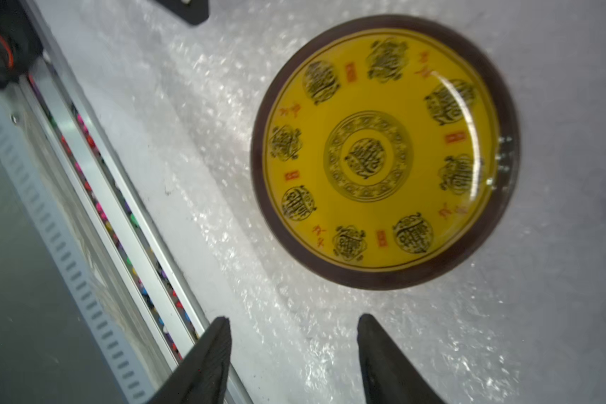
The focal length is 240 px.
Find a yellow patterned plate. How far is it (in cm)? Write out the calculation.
Location: (385, 141)
Endpoints: (252, 152), (519, 152)
Size in the image = 519 - 252 = 267 px
True size ≈ 16.8 cm
Depth = focal length · true size / size in the image = 240 · 16.8 / 267 = 15.1 cm
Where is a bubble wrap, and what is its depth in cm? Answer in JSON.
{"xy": [505, 333], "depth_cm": 15.4}
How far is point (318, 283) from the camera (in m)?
0.184
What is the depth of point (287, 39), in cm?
16.9
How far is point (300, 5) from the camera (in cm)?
16.4
